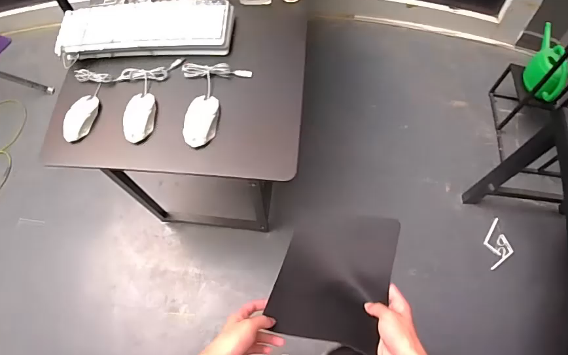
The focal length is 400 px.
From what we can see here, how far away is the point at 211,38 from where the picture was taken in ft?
2.81

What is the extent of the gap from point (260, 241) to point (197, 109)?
804mm

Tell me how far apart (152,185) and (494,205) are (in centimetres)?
142.9

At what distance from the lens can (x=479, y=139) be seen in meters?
1.62

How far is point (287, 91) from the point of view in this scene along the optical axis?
34.43 inches

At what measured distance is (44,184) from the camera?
152.4cm

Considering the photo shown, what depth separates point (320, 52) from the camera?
70.55 inches

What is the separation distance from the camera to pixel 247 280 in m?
1.46

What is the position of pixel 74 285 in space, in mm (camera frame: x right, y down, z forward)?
(-810, 408, 1368)

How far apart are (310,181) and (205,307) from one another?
0.65m

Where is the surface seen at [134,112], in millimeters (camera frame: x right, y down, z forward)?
(-324, -148, 830)

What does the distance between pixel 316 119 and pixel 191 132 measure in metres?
0.97

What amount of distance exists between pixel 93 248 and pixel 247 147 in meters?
0.94

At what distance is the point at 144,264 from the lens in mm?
1441

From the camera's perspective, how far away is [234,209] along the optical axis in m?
1.48

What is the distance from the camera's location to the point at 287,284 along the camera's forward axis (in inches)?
23.39

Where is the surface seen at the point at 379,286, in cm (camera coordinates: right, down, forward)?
(14.3, 15.7, 56.3)

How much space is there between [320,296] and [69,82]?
0.76m
